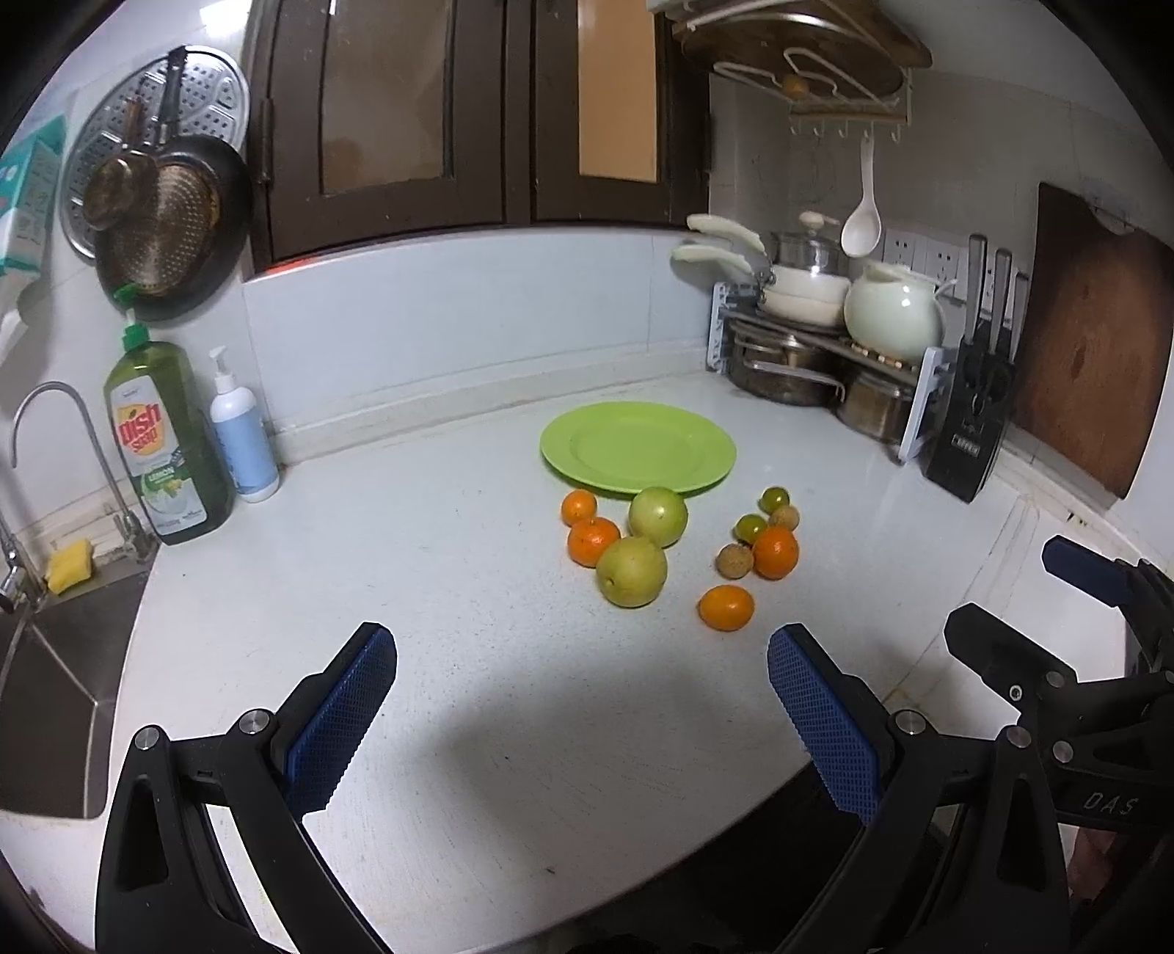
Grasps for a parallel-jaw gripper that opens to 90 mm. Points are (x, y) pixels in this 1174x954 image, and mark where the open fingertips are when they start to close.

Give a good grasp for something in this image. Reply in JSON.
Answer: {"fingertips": [[710, 564], [798, 567]]}

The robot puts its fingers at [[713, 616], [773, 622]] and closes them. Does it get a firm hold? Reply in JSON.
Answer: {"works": false, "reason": "finger_hits_object"}

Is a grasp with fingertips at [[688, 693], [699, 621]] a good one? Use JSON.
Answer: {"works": false, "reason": "finger_hits_object"}

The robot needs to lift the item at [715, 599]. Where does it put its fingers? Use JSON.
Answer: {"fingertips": [[679, 595], [771, 632]]}

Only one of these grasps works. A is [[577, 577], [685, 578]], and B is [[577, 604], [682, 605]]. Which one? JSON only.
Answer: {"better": "A", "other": "slips"}

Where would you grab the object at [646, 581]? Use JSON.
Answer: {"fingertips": [[582, 577], [681, 583]]}

